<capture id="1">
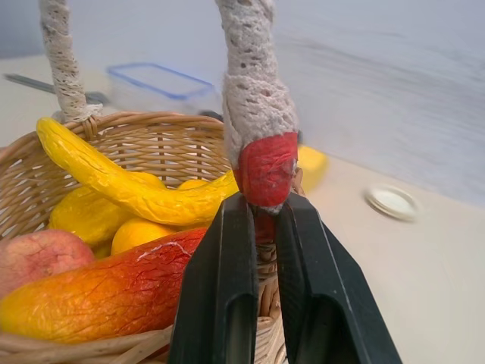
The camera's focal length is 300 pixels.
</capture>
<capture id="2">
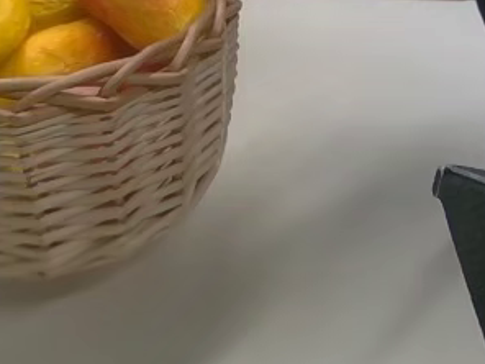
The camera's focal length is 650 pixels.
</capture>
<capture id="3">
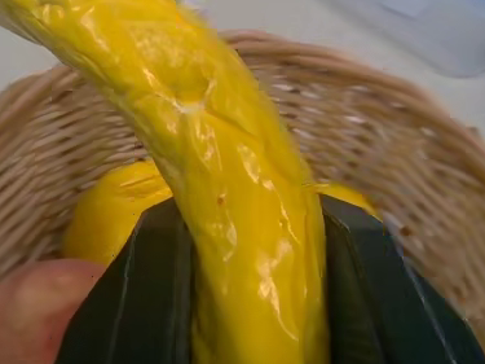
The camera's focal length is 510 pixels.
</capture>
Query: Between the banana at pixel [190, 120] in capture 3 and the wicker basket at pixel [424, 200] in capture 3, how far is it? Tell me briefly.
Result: About 16.5 cm.
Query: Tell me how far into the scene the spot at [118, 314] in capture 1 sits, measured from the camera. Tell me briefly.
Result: That's 12.5 cm.
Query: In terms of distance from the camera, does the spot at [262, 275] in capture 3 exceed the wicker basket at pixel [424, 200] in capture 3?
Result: no
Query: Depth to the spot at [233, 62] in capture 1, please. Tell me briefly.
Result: That's 7.4 cm.
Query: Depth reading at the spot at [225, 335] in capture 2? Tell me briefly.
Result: About 32.3 cm from the camera.
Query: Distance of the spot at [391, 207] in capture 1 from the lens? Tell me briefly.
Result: 43.2 cm from the camera.
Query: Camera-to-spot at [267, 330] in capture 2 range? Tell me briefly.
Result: Looks like 32.9 cm.
